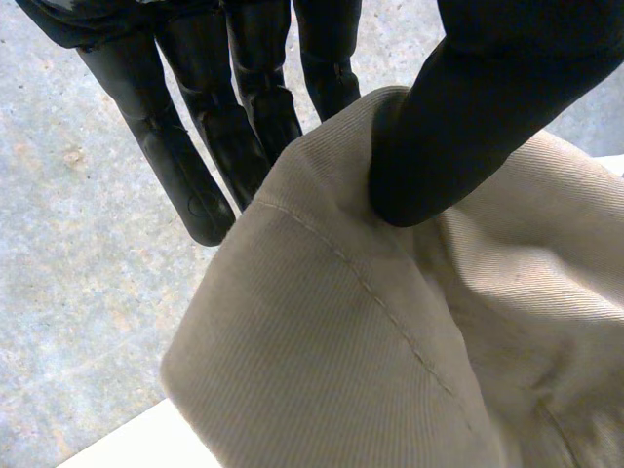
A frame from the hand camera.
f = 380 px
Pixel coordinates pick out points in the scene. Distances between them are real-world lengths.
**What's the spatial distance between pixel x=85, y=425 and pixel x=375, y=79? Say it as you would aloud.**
seventy-nine centimetres

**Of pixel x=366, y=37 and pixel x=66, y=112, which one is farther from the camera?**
pixel x=366, y=37

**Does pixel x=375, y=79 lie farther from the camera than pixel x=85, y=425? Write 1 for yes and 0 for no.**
1

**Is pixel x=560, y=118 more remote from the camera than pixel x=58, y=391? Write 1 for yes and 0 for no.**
1

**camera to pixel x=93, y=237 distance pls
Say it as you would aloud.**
fifty-nine centimetres

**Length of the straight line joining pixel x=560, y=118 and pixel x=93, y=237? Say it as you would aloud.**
one hundred five centimetres

